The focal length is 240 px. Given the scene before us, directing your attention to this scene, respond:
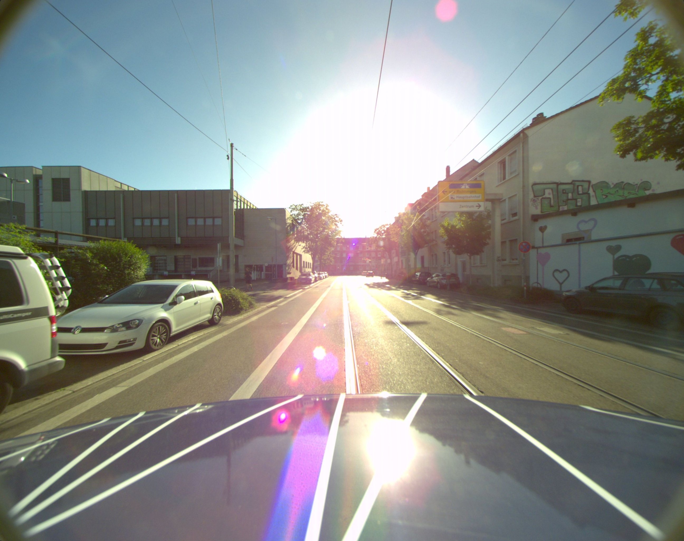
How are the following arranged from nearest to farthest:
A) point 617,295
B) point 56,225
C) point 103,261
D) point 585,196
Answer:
point 617,295
point 103,261
point 585,196
point 56,225

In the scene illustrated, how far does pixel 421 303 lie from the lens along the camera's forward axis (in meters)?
12.1

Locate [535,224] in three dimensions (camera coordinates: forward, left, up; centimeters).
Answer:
(1550, -1241, 312)

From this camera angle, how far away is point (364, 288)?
2192cm

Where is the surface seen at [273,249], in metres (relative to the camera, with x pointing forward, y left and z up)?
(38.95, 11.34, 3.88)

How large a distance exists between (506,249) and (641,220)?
816cm

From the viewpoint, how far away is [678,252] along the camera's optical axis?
8687mm

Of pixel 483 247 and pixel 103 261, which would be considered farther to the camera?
pixel 483 247

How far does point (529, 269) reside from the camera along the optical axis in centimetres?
1569

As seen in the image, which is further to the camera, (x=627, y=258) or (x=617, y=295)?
(x=627, y=258)

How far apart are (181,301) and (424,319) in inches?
286

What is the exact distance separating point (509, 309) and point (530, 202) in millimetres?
9089

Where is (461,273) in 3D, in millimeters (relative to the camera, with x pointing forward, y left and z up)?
(25601, -12556, 23)

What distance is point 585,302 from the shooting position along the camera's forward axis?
841 cm

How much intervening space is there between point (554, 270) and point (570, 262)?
1096 mm

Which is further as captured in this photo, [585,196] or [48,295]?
[585,196]

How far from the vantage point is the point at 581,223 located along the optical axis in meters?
12.6

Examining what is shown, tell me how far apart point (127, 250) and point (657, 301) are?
670 inches

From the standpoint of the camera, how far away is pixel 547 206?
15487 millimetres

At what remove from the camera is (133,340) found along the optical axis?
4592mm

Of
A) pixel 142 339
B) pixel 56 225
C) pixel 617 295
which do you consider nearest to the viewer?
pixel 142 339

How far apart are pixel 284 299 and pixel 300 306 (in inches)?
160

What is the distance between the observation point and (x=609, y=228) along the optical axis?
36.9 ft
